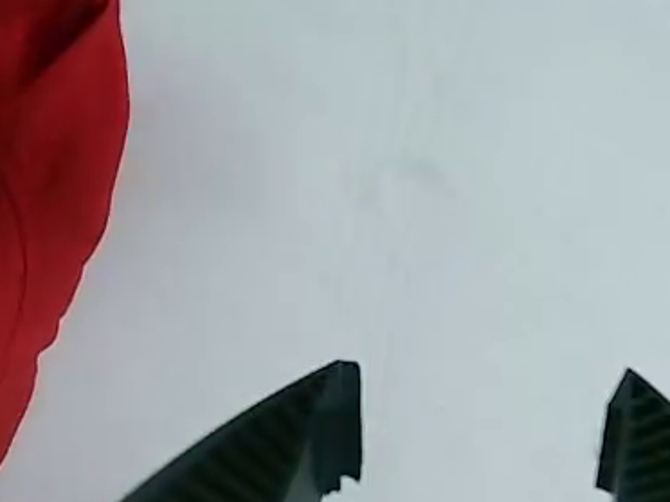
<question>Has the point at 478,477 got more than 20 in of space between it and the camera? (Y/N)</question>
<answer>N</answer>
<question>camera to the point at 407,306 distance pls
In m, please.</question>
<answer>Roughly 0.245 m.</answer>
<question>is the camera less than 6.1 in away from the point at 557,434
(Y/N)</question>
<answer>N</answer>
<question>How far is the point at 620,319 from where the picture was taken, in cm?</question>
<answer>25.1 cm, roughly.</answer>
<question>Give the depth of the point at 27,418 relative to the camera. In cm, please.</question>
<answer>The camera is 23.1 cm from the point at 27,418.</answer>
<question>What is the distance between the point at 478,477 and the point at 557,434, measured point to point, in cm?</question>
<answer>My estimate is 2.8 cm.</answer>
